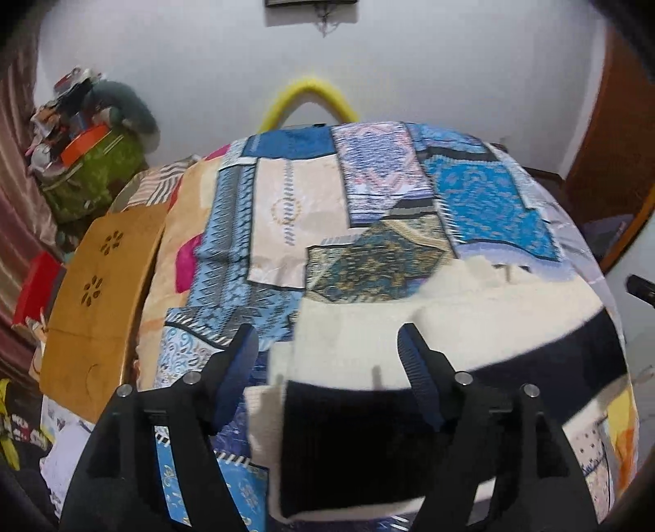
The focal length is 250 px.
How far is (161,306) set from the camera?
1.050 feet

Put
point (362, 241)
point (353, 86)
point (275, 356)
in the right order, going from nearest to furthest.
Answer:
point (275, 356)
point (362, 241)
point (353, 86)

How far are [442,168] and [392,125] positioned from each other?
163 mm

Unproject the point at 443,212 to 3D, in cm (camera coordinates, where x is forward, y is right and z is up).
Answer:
(36.9, 18.5, 8.3)

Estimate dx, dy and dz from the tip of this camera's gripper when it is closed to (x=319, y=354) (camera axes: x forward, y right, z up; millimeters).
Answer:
(58, -7, -36)

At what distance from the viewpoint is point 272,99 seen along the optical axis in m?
1.044

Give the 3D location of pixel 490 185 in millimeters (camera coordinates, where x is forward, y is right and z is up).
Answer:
(438, 346, 168)

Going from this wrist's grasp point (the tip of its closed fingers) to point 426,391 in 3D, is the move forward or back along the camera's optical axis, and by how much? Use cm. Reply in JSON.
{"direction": "back", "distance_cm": 5.3}

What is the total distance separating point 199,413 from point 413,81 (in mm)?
1444

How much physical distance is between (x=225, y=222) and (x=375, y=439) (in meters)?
0.382

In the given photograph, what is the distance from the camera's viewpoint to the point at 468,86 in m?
0.982

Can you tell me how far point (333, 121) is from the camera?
46.18 inches

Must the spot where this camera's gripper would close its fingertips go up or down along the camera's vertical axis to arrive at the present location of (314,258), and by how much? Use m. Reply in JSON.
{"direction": "up", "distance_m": 0.043}

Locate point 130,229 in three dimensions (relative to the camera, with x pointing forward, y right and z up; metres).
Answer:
(0.460, -0.472, 0.081)

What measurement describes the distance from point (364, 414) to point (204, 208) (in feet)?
1.401

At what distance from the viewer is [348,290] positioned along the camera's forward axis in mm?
301

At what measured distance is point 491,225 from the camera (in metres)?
0.336

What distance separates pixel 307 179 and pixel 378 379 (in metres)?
0.379

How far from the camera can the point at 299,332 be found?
0.634 feet

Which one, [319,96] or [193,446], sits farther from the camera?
[319,96]

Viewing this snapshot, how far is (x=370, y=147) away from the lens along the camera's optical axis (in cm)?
47.8

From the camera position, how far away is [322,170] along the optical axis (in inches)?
18.49

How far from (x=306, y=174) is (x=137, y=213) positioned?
0.444 m

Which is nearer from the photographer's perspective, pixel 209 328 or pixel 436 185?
pixel 209 328

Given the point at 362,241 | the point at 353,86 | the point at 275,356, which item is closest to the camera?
the point at 275,356

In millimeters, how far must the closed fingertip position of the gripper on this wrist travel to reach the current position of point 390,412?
93
